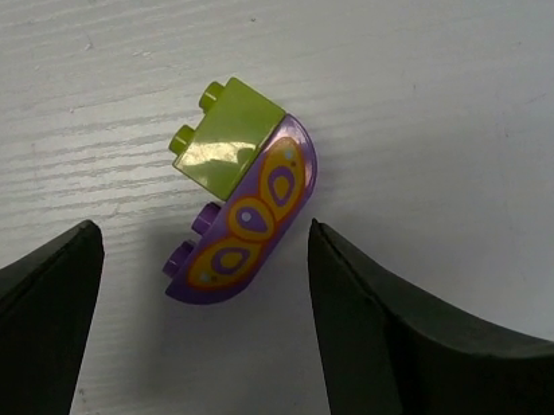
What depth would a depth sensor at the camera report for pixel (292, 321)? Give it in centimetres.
18.6
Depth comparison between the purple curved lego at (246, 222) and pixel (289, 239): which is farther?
pixel (289, 239)
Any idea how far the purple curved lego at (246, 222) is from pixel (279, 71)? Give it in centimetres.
6.0
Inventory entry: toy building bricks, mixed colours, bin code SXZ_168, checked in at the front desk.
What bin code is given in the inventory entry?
SXZ_168
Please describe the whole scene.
A lime green toy brick is attached to a curved purple one with an orange and yellow pattern, and both rest on a pale surface with a faint wood-like grain. Two dark gripper fingers reach in from the lower left and lower right. Nothing else is lying on the surface in view.
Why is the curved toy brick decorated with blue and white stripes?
It isn't striped; it is purple with an orange and yellow pattern of rounded shapes.
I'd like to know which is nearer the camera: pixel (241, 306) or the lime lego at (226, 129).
lime lego at (226, 129)
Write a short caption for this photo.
Two colourful toy bricks joined together lie on a pale surface between dark gripper fingers.
